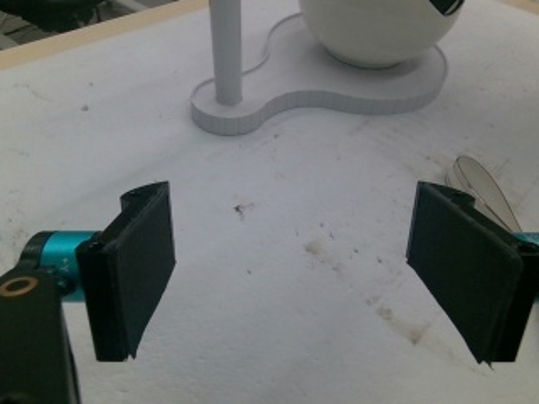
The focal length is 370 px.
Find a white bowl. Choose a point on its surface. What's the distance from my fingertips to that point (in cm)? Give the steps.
Where the fingertips would meet: at (290, 226), depth ≈ 11.4 cm
White bowl: at (374, 32), depth ≈ 27.7 cm
Forward = object depth - fingertip depth = 27.7 - 11.4 = 16.3 cm
Right of the fingertips ≈ 7.8 cm
Down from the fingertips ≈ -13.7 cm
Distance = √(forward² + right² + down²) = √(16.3² + 7.8² + (-13.7)²) = 22.7 cm
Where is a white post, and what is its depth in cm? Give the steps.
Location: (228, 86)
Opposite edges: (212, 53), (239, 52)
Size in pixels = √((239 - 212)² + (53 - 52)²) = 27 px
Actual size ≈ 1.8 cm
Distance = focal length · actual size / size in pixels = 370 · 1.8 / 27 = 24.7 cm
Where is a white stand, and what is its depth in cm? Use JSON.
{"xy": [300, 79], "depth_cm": 30.5}
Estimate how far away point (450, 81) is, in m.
0.343
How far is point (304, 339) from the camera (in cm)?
17.9
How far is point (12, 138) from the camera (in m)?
0.259
